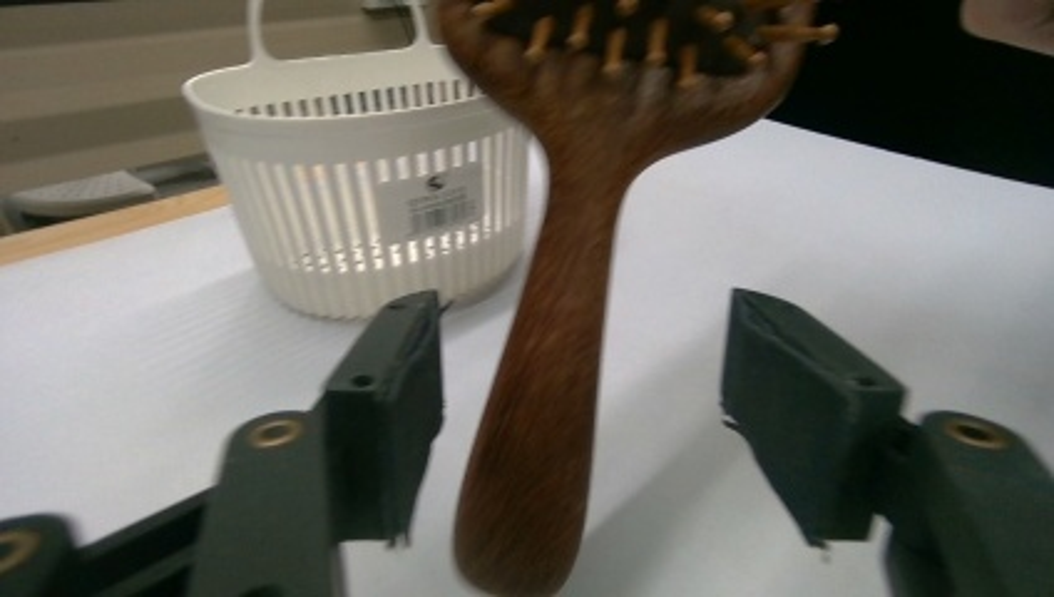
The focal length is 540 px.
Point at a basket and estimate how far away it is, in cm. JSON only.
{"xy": [366, 152], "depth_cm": 20.9}
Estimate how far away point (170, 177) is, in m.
1.655
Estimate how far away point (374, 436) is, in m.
0.071
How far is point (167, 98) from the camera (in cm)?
117.4
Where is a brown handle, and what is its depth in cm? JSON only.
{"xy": [525, 491], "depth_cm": 11.3}
